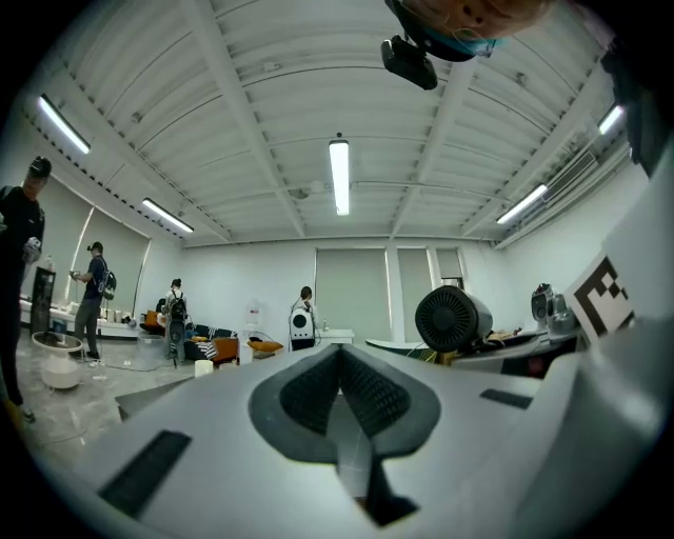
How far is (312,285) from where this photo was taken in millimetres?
3059

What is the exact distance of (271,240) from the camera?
327.0 cm

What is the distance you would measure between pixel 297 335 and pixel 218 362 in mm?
1776

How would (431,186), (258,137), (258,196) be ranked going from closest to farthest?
(258,137)
(431,186)
(258,196)

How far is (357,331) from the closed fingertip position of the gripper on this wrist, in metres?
3.001

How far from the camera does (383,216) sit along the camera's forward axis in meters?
2.780

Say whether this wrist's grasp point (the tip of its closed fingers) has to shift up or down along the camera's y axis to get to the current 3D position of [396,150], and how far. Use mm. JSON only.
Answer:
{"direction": "up", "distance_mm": 1394}

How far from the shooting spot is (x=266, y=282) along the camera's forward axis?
10.175 feet

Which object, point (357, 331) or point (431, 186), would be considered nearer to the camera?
point (431, 186)

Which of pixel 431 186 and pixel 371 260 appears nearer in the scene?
pixel 431 186

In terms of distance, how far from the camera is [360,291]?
10.156ft

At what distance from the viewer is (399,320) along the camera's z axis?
109.66 inches

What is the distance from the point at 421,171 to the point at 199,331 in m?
4.908

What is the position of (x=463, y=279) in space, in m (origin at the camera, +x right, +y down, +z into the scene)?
(2.828, 0.251, 3.039)

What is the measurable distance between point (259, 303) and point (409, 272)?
309.5cm

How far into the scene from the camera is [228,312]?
2930mm

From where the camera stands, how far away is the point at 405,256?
3.197 metres

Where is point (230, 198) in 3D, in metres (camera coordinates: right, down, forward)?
(-1.748, -1.133, 2.152)

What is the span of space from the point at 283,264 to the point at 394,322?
247.6 cm

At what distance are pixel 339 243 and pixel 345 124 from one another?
2.271m

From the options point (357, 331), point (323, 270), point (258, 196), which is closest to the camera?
point (258, 196)

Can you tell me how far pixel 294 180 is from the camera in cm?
197.2

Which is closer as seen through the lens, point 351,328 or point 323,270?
point 351,328

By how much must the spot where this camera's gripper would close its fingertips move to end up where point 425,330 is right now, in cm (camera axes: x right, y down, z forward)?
(9.2, 1.7, 5.2)

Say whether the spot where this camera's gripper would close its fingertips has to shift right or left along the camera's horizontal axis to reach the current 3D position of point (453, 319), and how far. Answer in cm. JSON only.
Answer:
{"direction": "right", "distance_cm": 10.8}

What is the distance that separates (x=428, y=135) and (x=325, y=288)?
2.874m

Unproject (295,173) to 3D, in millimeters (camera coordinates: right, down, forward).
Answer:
(-560, -1243, 1849)
